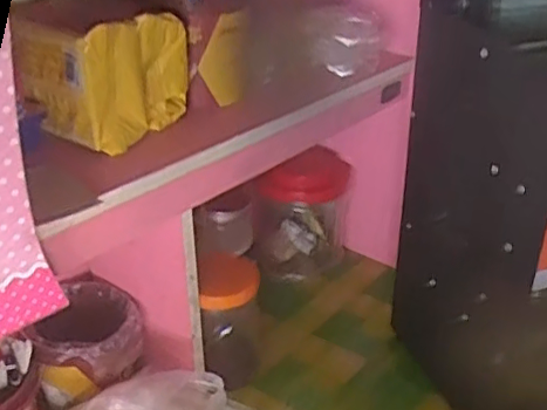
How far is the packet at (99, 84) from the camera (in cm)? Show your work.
Endpoints: (18, 84), (188, 84)
Real size ≈ 16.5 cm
Size in the image = 188 − 18 = 170 px
Focal length ≈ 670 px
Depth = focal length × real size ÷ size in the image = 670 × 16.5 ÷ 170 = 65.0 cm
